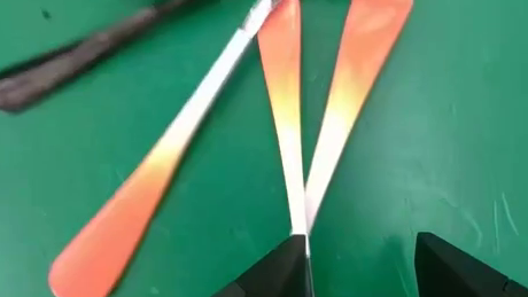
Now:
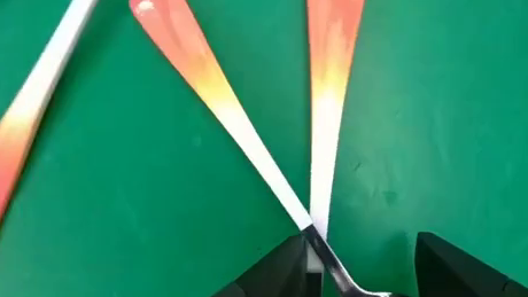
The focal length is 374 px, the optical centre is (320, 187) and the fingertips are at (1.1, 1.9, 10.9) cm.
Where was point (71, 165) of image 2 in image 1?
[204, 194]
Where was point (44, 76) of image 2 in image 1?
[192, 114]
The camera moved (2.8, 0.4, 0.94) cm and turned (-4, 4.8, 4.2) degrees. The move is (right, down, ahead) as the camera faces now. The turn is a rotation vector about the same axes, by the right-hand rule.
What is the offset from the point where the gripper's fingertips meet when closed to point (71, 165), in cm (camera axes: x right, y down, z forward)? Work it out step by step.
Match in image 1: (204, 194)
Lens distortion: small
With the camera's turn undone = (204, 194) rotated by (4, -4.8, -4.2) degrees = (169, 178)
Shift in x = 169 - 71 = 98 px
Pixels from centre = 169 - 320 = -151 px
Depth = (focal length * move right - pixels from centre * move ahead) / shift = (374 * 2.8 - (-151) * 0.94) / 98 = (1047.2 - (-141.94)) / 98 = 1189.14 / 98 = 12.1 cm
Right of the camera = (x - centre x) * depth / focal length = (71 - 320) * 12.1 / 374 = -8.1 cm
Down from the camera = (y - centre y) * depth / focal length = (165 - 187) * 12.1 / 374 = -0.7 cm
From the fingertips = (right, down, depth) - fingertips = (-8.1, -0.7, 12.1) - (1.1, 1.9, 10.9) = (-9.2, -2.6, 1.2) cm
Between the fingers? no
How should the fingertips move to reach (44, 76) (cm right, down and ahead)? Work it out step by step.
Match in image 1: (192, 114)
Lens distortion: small
With the camera's turn undone = (192, 114) rotated by (4, -4.8, -4.2) degrees = (147, 95)
Shift in x = 147 - 44 = 103 px
Pixels from centre = 147 - 320 = -173 px
Depth = (focal length * move right - pixels from centre * move ahead) / shift = (374 * 2.8 - (-173) * 0.94) / 103 = (1047.2 - (-162.62)) / 103 = 1209.82 / 103 = 11.7 cm
Right of the camera: about -8.8 cm
Down from the camera: about -3.5 cm
From the fingertips = (right, down, depth) - fingertips = (-8.8, -3.5, 11.7) - (1.1, 1.9, 10.9) = (-9.9, -5.4, 0.8) cm
Between the fingers? no
